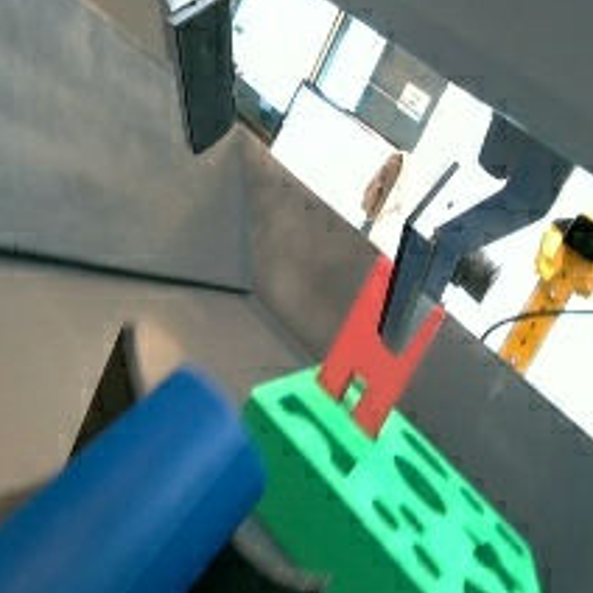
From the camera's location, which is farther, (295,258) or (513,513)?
(295,258)

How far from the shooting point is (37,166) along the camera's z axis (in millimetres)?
348

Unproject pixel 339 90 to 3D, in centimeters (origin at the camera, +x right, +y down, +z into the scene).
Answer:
(39.0, -140.0, 398.2)

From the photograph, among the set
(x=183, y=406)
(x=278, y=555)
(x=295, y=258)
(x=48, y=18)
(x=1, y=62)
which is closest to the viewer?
(x=183, y=406)

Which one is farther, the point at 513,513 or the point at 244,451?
the point at 513,513

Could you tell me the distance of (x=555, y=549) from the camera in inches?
19.37

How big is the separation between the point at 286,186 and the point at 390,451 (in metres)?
0.37

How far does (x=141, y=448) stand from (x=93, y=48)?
395 millimetres

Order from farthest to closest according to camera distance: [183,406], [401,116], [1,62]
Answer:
[401,116], [1,62], [183,406]

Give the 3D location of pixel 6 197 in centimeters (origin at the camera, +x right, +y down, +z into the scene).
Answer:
(-22.0, -5.7, 31.9)

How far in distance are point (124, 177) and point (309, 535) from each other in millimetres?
320

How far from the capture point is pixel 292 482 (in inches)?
11.14

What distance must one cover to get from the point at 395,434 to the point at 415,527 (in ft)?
0.36

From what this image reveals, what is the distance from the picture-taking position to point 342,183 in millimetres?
2523

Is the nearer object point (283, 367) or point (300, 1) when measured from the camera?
point (283, 367)

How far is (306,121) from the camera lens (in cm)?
260.0

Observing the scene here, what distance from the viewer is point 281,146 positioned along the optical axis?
2.65 m

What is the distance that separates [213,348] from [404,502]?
0.21 metres

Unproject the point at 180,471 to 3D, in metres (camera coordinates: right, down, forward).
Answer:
(-0.038, 0.043, 0.142)

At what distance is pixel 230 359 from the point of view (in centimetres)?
44.4

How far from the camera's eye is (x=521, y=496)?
0.51m

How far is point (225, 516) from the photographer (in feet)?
0.48

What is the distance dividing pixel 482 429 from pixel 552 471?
0.08 metres
